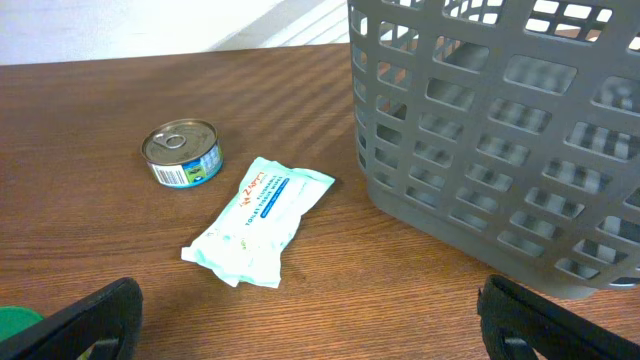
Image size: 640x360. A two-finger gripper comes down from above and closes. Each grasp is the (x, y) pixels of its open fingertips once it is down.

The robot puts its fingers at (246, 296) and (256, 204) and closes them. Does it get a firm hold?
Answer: No

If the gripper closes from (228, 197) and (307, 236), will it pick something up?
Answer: Yes

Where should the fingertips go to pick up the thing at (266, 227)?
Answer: [[228, 197], [299, 244]]

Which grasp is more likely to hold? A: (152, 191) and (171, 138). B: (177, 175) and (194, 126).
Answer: A

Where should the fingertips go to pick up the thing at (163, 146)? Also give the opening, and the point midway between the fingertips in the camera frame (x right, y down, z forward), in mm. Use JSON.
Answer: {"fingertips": [[143, 174], [228, 147]], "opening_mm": 90, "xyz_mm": [-142, -22, 345]}

